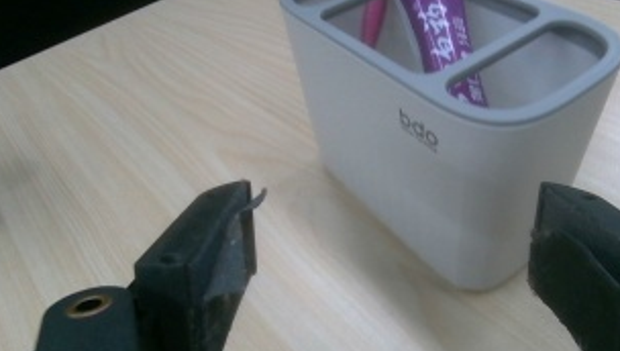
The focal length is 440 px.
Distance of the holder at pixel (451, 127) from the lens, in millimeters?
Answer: 150 mm
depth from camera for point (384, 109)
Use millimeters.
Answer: 179 mm
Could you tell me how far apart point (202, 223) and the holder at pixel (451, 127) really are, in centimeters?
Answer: 10.0 cm
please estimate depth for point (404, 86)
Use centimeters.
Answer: 15.8 cm
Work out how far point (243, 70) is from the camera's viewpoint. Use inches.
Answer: 15.4 in
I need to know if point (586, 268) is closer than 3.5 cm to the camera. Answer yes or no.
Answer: No
